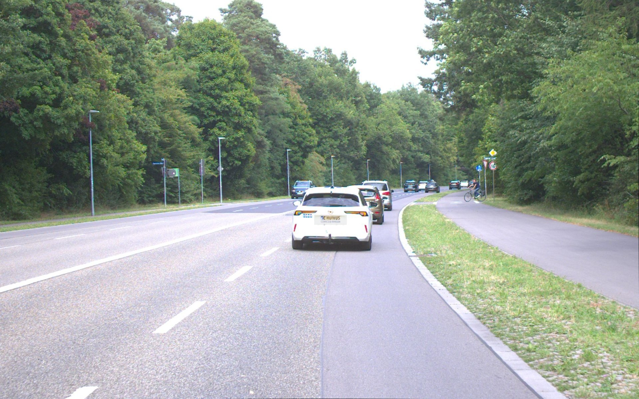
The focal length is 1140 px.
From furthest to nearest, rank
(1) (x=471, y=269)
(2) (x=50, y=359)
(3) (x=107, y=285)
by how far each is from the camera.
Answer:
(1) (x=471, y=269), (3) (x=107, y=285), (2) (x=50, y=359)

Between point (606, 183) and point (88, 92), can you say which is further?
point (88, 92)

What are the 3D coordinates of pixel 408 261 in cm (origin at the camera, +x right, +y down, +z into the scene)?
(176, 128, 2214)

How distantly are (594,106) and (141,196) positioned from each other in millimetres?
41223

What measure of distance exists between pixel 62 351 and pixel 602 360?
15.3ft

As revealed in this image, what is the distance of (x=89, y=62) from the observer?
52.5 m

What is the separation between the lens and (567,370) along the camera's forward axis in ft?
29.9

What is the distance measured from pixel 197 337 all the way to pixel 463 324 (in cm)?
308

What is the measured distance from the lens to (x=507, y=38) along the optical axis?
58544 millimetres

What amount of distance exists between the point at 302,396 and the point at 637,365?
119 inches

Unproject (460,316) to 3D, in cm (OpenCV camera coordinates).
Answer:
(166, 139, 1319)

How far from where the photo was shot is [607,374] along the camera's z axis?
8858 millimetres

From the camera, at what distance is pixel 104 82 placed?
5932 cm

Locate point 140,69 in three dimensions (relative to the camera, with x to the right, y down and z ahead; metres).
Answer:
(-11.73, -8.34, 75.83)

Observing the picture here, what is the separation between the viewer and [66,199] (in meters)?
60.7

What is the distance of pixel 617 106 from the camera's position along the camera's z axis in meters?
39.4

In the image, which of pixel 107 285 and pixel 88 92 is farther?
pixel 88 92

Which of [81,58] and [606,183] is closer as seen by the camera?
[606,183]

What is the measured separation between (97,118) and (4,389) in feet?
168

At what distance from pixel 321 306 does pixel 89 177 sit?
50.5m

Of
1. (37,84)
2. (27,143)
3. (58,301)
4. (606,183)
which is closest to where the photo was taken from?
(58,301)

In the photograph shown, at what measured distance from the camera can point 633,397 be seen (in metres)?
8.01

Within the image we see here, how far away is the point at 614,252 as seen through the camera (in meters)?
23.6
